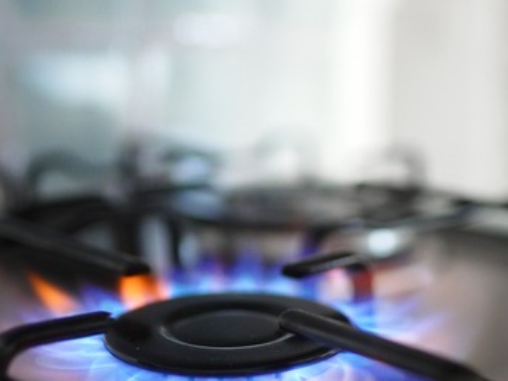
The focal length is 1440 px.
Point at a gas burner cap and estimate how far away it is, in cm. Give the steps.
Location: (217, 336)
Edge pixels: (106, 339), (349, 321)
Span in pixels = sqrt((349 - 106)^2 + (339 - 321)^2) = 244 px
True span ≈ 7.8 cm
Distance from the camera = focal length * true span / span in pixels = 1440 * 7.8 / 244 = 46.0 cm
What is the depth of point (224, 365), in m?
0.441
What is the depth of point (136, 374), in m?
0.459
